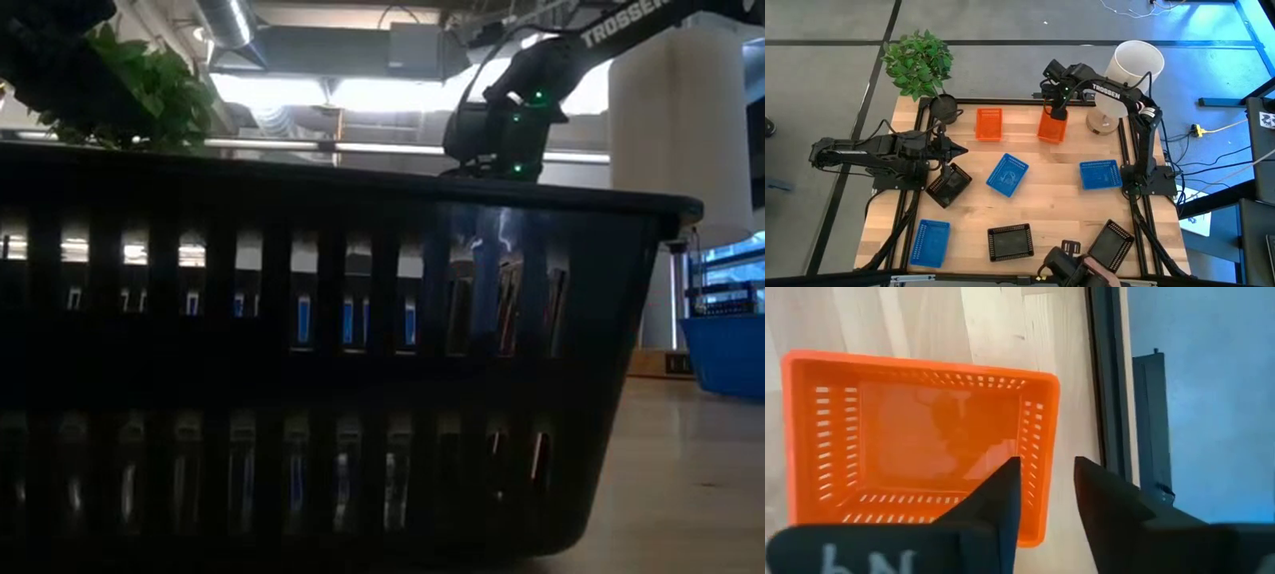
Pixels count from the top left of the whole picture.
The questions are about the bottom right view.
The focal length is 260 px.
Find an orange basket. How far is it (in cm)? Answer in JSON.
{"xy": [917, 447], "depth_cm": 20.4}
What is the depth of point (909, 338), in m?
0.20
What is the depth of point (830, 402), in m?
0.16
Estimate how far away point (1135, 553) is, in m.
0.06
